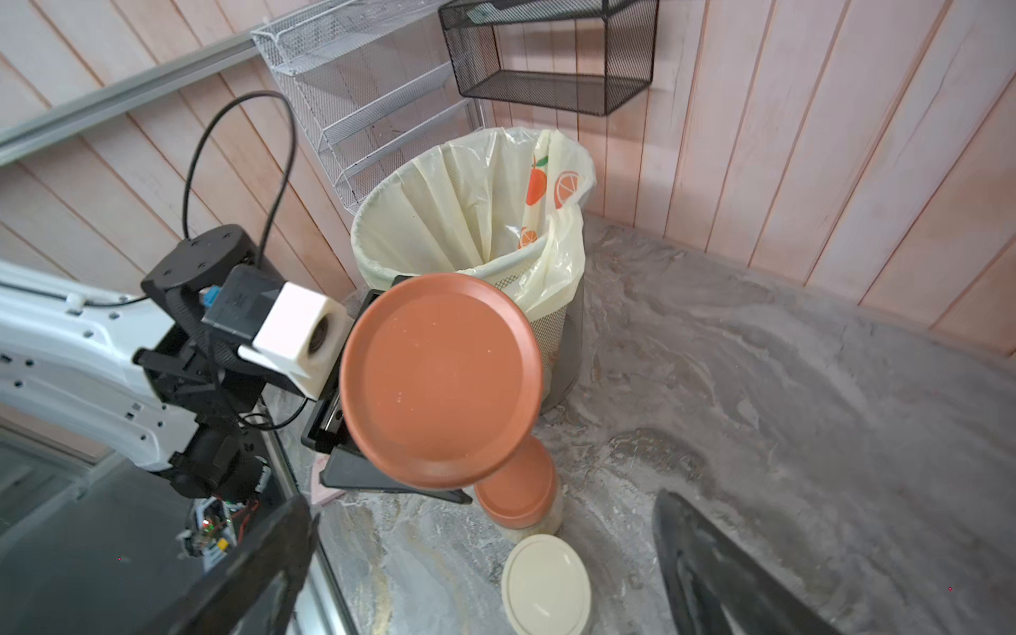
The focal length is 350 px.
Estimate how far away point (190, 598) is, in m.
0.063
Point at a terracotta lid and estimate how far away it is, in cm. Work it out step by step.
Position in the image: (442, 369)
Edge pixels: (339, 381), (542, 381)
Size in pixels = 542 − 339 = 203 px
True size ≈ 7.6 cm
Distance = focal length × true size ÷ size in pixels = 350 × 7.6 ÷ 203 = 13.1 cm
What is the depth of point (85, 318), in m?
0.252
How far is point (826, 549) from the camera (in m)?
0.342
